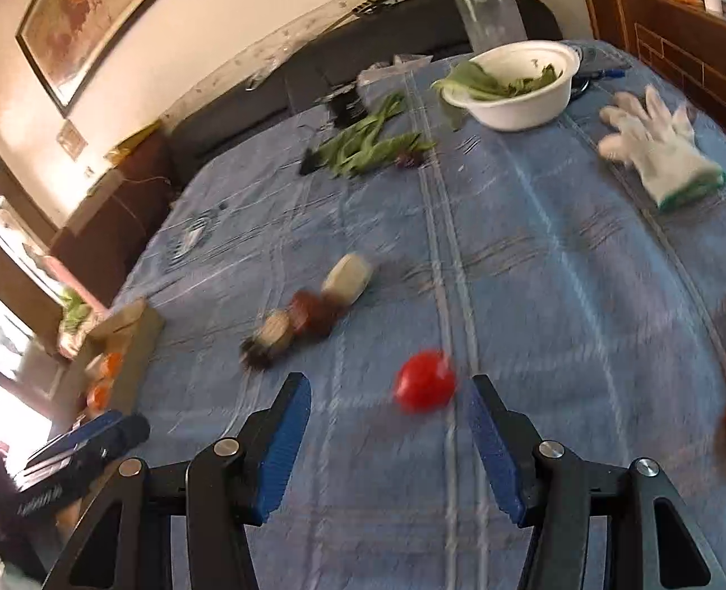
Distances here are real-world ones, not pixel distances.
Prompt: Tell me how far it is between the point at (x=401, y=373) and the point at (x=519, y=204).
Response: around 15.3 centimeters

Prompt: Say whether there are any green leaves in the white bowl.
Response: Yes, there are.

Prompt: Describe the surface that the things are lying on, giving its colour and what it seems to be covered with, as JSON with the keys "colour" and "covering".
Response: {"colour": "blue", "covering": "cloth"}

Prompt: Does the point at (x=500, y=530) lie farther from the camera than the white glove located at (x=661, y=151)? Reply YES or NO.
Response: NO

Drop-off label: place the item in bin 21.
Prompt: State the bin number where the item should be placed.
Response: Bin 21

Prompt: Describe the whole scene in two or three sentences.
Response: A gripper with dark jaws is held over a table covered in blue cloth, with a round red object between its jaws. A short row of small brown and pale pieces lies nearby, and green leaves, a white bowl and a glove are farther back. A framed picture hangs on the wall, and the view is tilted and a little blurry.

Prompt: As seen in the photo, which lies farther from the camera: the red tomato located at (x=425, y=381) or the point at (x=519, y=204)?
Response: the point at (x=519, y=204)

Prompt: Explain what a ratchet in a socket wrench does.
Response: It lets the handle swing back without turning the fastener, so you can keep tightening or loosening without removing the wrench.

Prompt: Determine whether the point at (x=278, y=579) or the point at (x=647, y=389) is closer to the camera.
Response: the point at (x=647, y=389)

